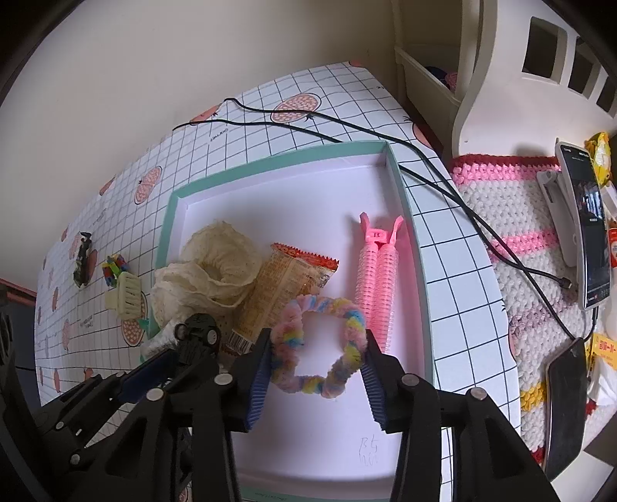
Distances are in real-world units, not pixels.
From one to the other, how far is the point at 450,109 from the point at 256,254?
0.301m

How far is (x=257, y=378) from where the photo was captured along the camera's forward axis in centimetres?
8.2

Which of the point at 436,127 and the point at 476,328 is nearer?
the point at 476,328

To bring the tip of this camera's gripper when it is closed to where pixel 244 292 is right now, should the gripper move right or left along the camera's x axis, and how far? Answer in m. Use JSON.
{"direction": "left", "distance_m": 0.051}

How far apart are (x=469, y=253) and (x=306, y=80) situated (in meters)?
0.328

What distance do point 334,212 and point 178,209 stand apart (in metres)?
0.176

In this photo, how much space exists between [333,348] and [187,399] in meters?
0.119

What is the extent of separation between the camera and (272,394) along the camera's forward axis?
0.558 feet

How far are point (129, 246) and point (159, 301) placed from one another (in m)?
0.174

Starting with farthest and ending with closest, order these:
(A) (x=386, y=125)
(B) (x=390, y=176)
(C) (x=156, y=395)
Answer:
(A) (x=386, y=125)
(B) (x=390, y=176)
(C) (x=156, y=395)

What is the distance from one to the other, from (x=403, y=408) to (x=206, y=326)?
0.431 ft

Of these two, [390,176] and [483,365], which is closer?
[483,365]

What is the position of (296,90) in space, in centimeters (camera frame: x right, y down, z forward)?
(-2.4, -26.4, 27.2)

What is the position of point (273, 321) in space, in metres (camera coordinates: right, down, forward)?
(-0.026, 0.033, 0.157)

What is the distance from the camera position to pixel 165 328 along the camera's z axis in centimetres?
15.3

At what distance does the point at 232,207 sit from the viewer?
22.8 cm

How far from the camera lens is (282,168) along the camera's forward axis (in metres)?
0.211

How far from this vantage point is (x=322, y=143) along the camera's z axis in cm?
22.9

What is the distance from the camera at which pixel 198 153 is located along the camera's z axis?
0.281 meters

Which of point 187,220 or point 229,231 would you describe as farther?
point 187,220

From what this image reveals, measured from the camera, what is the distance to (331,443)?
14.8 centimetres

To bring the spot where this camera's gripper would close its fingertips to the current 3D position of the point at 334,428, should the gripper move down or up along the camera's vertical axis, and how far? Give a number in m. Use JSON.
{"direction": "down", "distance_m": 0.081}

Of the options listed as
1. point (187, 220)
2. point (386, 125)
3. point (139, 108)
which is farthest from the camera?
point (139, 108)

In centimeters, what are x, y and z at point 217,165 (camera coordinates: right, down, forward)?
(-11.9, -13.4, 26.0)

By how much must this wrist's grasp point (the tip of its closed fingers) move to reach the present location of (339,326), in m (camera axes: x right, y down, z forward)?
(0.019, 0.004, 0.044)

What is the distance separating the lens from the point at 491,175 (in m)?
0.175

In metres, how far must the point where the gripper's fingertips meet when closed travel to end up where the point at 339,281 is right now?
0.064
